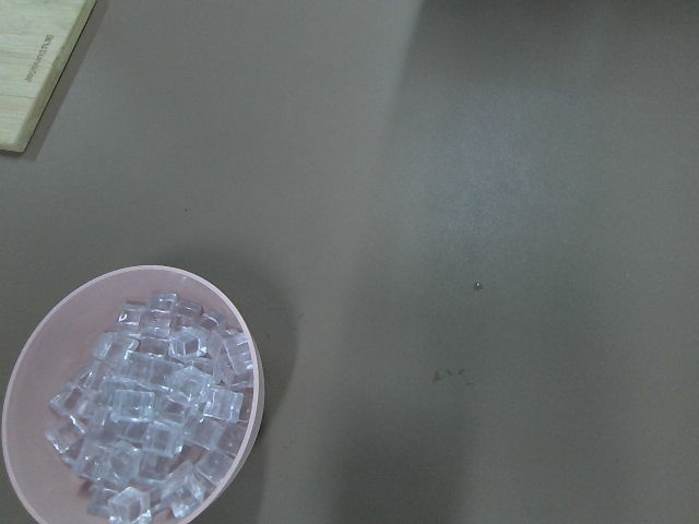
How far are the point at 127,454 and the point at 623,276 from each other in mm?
429

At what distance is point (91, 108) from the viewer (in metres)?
0.593

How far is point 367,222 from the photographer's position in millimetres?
488

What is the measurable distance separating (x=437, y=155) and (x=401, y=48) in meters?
0.140

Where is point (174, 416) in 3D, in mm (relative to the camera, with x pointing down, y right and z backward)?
(120, -136, -388)

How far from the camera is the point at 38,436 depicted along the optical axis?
1.292 ft

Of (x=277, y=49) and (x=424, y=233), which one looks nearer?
(x=424, y=233)

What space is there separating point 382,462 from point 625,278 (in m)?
0.258

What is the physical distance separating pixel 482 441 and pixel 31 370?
1.190 feet

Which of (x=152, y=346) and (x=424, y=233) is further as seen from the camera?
(x=424, y=233)

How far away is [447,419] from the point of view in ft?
1.368

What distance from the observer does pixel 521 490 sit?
39.1 centimetres

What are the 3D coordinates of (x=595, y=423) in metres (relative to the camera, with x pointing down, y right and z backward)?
(0.129, 0.194, -0.399)

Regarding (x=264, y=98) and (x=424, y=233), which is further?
(x=264, y=98)

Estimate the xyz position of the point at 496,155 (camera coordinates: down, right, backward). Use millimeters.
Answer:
(-102, 141, -490)

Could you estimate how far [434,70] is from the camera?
1.755 feet

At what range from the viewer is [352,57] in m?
0.557

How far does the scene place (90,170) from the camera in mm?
562

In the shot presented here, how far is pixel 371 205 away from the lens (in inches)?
19.42

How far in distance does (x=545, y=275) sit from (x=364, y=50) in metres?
0.313

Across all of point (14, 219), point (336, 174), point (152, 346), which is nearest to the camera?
point (152, 346)

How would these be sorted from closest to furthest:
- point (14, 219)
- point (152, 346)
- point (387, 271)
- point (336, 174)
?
point (152, 346)
point (387, 271)
point (336, 174)
point (14, 219)

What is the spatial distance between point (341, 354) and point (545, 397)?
6.83 inches
